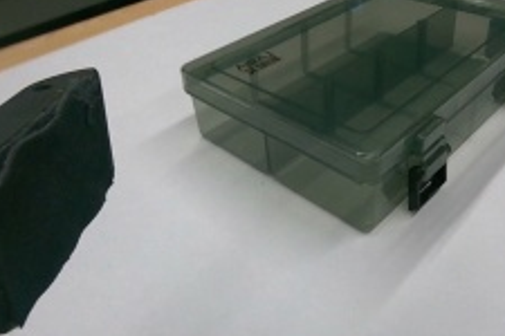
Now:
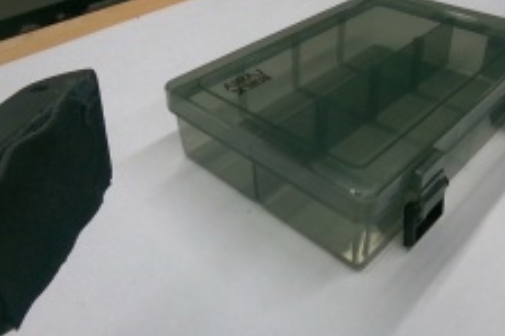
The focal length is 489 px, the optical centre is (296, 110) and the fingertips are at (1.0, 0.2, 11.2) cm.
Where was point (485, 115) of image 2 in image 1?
[487, 87]
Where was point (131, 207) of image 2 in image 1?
[150, 184]
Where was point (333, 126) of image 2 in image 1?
[341, 104]
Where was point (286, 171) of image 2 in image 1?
[299, 142]
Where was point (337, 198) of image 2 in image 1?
[345, 162]
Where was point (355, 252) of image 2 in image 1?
[362, 215]
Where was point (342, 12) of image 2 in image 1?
out of view
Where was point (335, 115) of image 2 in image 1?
[343, 96]
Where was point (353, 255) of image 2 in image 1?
[360, 218]
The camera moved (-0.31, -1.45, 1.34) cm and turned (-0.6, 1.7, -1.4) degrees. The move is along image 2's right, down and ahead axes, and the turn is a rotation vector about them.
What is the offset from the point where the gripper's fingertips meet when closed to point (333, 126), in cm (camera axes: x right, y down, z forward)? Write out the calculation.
Same point in image 1: (341, 104)
Lens distortion: small
Corrected for the turn = (341, 104) rotated by (0.6, -1.7, 1.4) degrees = (327, 100)
Parallax in y = 100 - 126 = -26 px
Pixels from centre = 100 - 110 = -10 px
Depth = (focal length × move down - pixels from centre × move ahead) / parallax = (489 × (-1.45) - (-10) × 1.34) / (-26) = (-709.05 - (-13.4)) / (-26) = -695.65 / (-26) = 26.8 cm
Right of the camera = (x - centre x) × depth / focal length = (333 - 296) × 26.8 / 489 = 2.0 cm
Down from the camera = (y - centre y) × depth / focal length = (126 - 110) × 26.8 / 489 = 0.9 cm
From the fingertips = (right, down, depth) - fingertips = (2.0, 0.9, 26.8) - (1.0, 0.2, 11.2) = (1.0, 0.7, 15.6) cm
Would closing now pinch that exact spot? no
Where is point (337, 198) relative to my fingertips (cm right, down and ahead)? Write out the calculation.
Same point in image 1: (345, 162)
Lens distortion: small
Corrected for the turn = (345, 162) rotated by (0.6, -1.7, 1.4) degrees = (329, 158)
Parallax in y = 158 - 198 = -40 px
Pixels from centre = 158 - 110 = 48 px
Depth = (focal length × move down - pixels from centre × move ahead) / parallax = (489 × (-1.45) - 48 × 1.34) / (-40) = (-709.05 - 64.32) / (-40) = -773.37 / (-40) = 19.3 cm
Right of the camera = (x - centre x) × depth / focal length = (337 - 296) × 19.3 / 489 = 1.6 cm
Down from the camera = (y - centre y) × depth / focal length = (198 - 110) × 19.3 / 489 = 3.5 cm
From the fingertips = (right, down, depth) - fingertips = (1.6, 3.5, 19.3) - (1.0, 0.2, 11.2) = (0.6, 3.3, 8.1) cm
Would closing now pinch that exact spot? no
